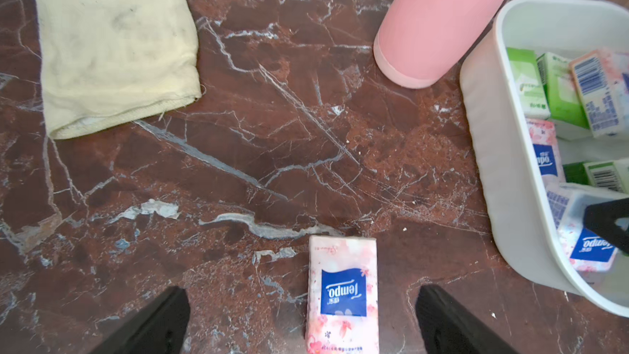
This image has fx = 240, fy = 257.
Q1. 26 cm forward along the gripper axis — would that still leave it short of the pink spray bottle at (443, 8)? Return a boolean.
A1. False

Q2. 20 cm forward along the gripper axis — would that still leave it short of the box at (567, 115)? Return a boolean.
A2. False

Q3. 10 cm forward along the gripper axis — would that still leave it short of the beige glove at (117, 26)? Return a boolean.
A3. True

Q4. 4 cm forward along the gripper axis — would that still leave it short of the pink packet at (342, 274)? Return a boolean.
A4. True

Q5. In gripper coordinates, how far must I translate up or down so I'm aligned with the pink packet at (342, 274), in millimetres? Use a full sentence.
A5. The up/down move of the end effector in its own frame that lines it up with the pink packet at (342, 274) is 62 mm down.

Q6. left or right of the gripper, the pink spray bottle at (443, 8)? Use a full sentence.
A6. For alignment with the pink spray bottle at (443, 8), the direction of travel is right.

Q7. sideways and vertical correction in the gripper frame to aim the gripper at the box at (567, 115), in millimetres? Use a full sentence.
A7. The alignment correction needed for the box at (567, 115) in the gripper's frame is 254 mm to the right and 20 mm up.

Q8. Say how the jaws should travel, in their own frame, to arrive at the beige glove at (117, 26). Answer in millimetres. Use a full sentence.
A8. The fingertips will meet the beige glove at (117, 26) after a gripper-frame move of 182 mm to the left, 90 mm up and 207 mm forward.

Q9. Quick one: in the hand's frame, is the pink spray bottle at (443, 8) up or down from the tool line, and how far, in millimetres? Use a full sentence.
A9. The TCP, moving up or down in the tool frame to center on the pink spray bottle at (443, 8), needs to go 101 mm up.

